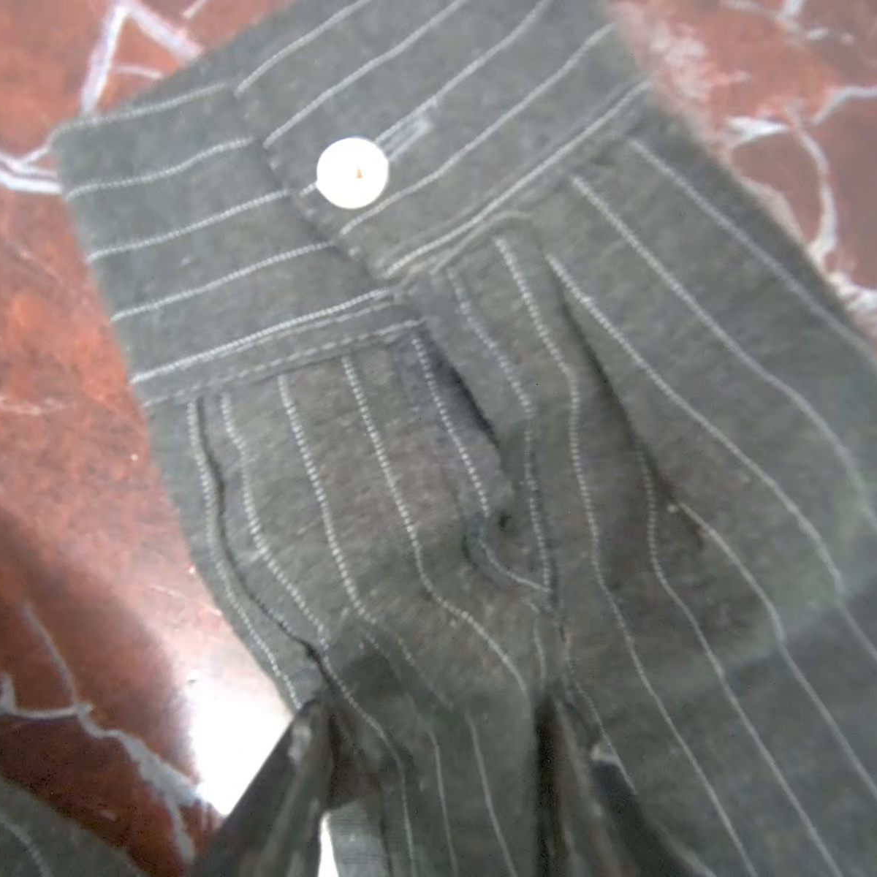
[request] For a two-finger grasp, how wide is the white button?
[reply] Width-wise, the white button comes in at 13 mm.
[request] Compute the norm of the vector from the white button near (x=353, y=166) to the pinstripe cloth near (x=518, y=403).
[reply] Straight-line distance, the white button near (x=353, y=166) to the pinstripe cloth near (x=518, y=403): 50 mm.
